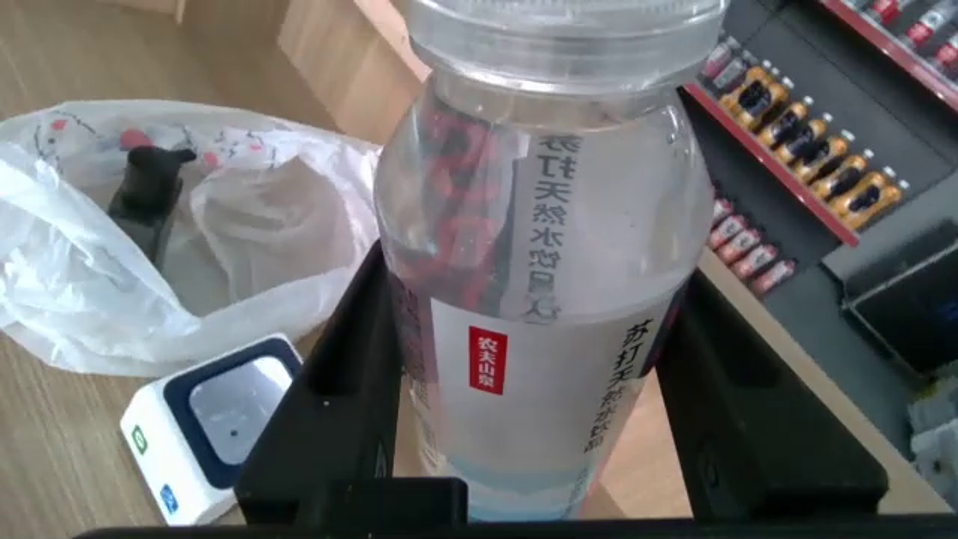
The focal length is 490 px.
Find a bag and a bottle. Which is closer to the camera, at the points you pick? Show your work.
Bag: at (274, 219), depth ≈ 50.2 cm
Bottle: at (544, 193), depth ≈ 7.2 cm
Comparison: 7.2 < 50.2
Closer to the camera: bottle
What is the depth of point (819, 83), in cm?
178.2
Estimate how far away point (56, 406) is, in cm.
33.1
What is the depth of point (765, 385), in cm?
7.9
